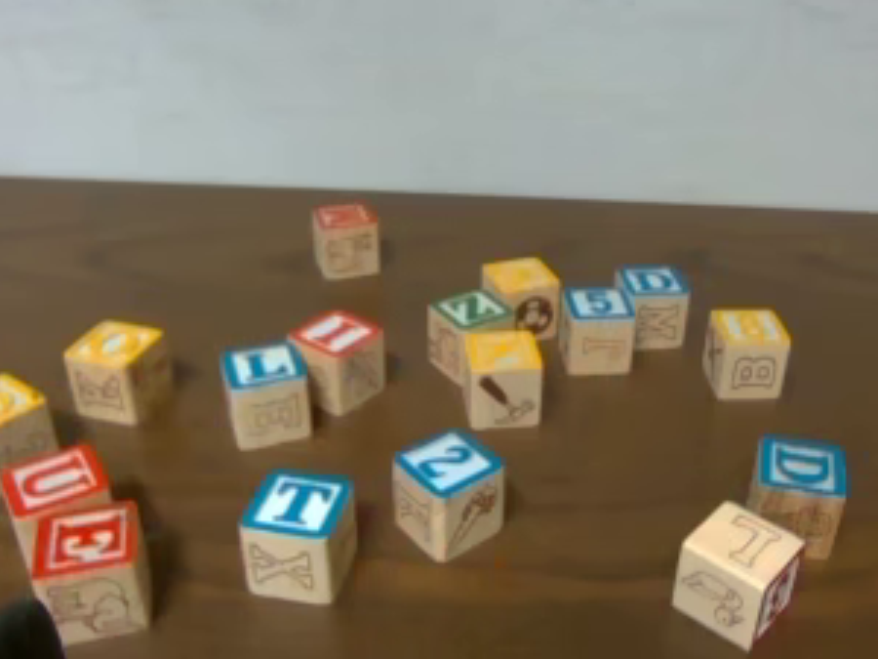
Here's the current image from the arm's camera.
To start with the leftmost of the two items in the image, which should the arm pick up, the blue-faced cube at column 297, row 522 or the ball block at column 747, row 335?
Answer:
The blue-faced cube.
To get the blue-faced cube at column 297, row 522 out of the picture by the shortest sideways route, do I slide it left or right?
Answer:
Left.
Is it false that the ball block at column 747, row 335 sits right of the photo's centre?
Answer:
No.
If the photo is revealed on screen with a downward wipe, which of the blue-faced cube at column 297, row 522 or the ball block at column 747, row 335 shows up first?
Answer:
The ball block.
